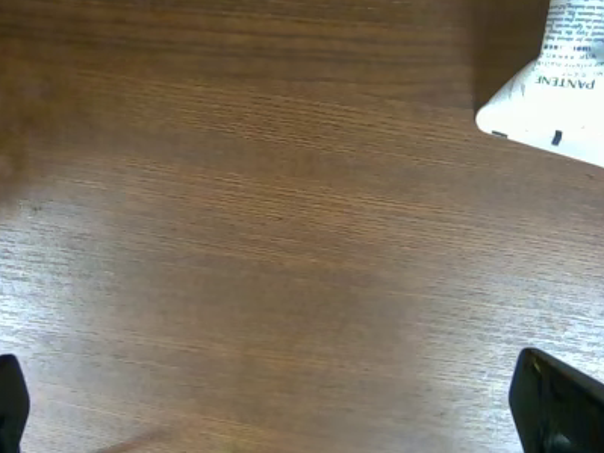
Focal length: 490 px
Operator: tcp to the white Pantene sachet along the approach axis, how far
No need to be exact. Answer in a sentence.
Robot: In the pointing direction, the distance still to close between the jaws and the white Pantene sachet is 131 millimetres.
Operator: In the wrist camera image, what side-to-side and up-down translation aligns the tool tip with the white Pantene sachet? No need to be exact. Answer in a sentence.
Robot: For the TCP to aim directly at the white Pantene sachet, the required in-plane correction is 126 millimetres right and 19 millimetres up.
